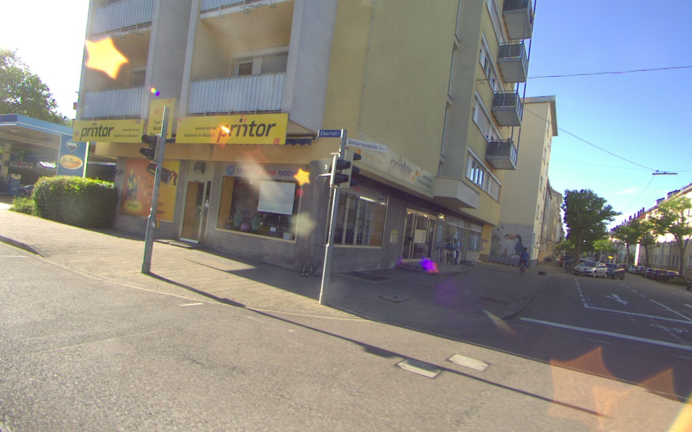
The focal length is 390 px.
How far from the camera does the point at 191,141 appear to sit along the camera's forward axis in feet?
37.7

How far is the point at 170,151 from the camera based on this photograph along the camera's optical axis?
1423 cm

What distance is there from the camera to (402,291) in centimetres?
1102

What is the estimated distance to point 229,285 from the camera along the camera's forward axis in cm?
846

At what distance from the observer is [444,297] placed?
11.2m

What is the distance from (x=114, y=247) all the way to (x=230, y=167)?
4117 mm

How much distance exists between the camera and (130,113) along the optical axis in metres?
13.3

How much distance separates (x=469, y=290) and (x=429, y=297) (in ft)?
11.8

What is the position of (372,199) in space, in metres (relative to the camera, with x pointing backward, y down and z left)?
(-14.24, -0.57, -0.95)

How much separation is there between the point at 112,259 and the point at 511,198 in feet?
118

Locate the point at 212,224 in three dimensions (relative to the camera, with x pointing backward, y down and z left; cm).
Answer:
(-1325, 28, 448)

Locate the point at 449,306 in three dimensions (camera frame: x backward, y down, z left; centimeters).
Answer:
(-996, 223, -264)

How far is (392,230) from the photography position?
1619 cm

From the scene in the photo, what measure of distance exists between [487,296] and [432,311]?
455cm

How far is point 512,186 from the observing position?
125 ft

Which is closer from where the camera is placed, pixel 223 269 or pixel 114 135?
pixel 223 269

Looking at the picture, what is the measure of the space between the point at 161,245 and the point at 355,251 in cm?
645

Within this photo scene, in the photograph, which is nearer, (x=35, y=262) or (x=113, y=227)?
(x=35, y=262)

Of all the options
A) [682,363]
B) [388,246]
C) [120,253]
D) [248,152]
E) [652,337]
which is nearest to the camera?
[682,363]

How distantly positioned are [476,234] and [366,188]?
22.1 m

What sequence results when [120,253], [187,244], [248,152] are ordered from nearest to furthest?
[120,253] < [248,152] < [187,244]

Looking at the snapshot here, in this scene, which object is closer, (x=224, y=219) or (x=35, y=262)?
(x=35, y=262)

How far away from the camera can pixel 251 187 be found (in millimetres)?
19108
